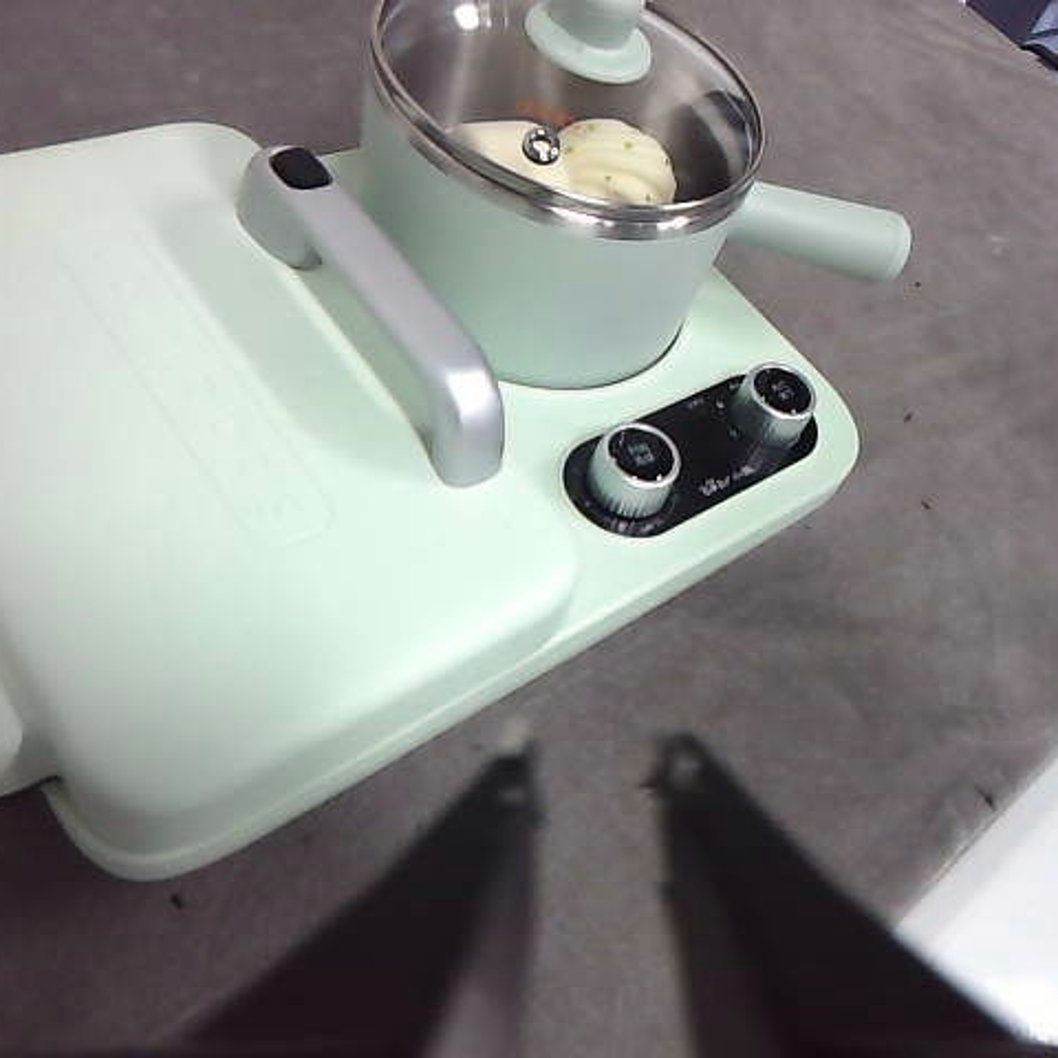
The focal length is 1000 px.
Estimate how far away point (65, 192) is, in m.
0.354
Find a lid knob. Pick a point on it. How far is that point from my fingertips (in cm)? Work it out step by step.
Where the fingertips would meet: pixel (611, 770), depth ≈ 12.3 cm
Lid knob: pixel (594, 38), depth ≈ 36.0 cm
Forward = object depth - fingertip depth = 36.0 - 12.3 = 23.7 cm
Right of the fingertips ≈ -0.4 cm
Down from the fingertips ≈ -20.6 cm
Distance = √(forward² + right² + down²) = √(23.7² + (-0.4)² + (-20.6)²) = 31.4 cm
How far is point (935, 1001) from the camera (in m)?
0.071
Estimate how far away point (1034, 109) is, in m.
0.839
